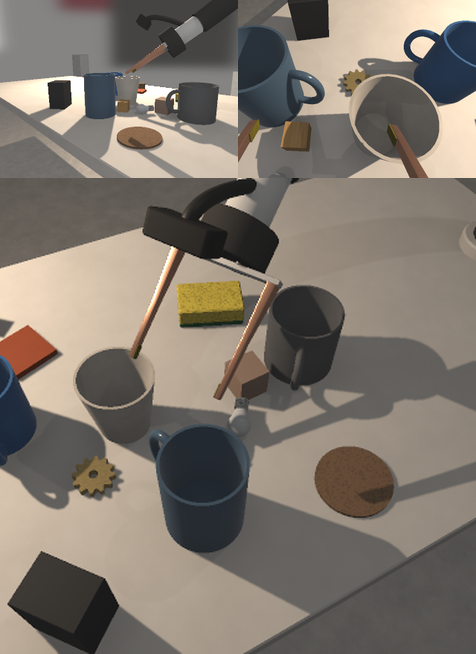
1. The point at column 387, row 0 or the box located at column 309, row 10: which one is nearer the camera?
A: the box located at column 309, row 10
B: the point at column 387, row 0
A: the box located at column 309, row 10
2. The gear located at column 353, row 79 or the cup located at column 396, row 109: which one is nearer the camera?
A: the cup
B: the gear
A: the cup
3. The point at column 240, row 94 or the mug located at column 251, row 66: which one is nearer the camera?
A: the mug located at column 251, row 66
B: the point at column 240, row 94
B: the point at column 240, row 94
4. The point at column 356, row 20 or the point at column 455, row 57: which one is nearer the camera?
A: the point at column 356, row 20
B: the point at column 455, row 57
B: the point at column 455, row 57
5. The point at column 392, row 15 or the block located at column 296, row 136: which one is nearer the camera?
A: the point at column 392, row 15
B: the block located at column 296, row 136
B: the block located at column 296, row 136
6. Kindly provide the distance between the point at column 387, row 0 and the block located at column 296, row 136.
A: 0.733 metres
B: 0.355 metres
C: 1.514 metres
B: 0.355 metres
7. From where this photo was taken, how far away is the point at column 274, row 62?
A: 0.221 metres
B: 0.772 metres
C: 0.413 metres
A: 0.221 metres
